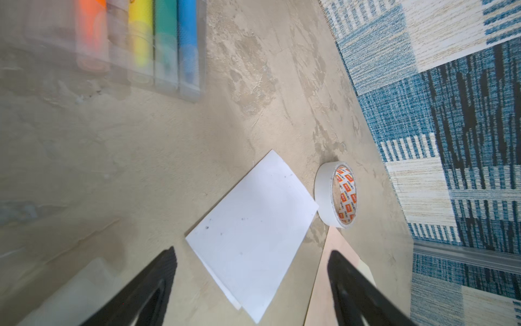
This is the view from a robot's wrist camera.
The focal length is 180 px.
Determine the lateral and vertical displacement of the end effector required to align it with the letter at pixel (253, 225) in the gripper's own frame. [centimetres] 0.4cm right, 4.0cm down.
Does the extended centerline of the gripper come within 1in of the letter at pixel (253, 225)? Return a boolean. False
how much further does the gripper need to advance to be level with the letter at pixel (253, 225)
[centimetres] ~6.3cm.
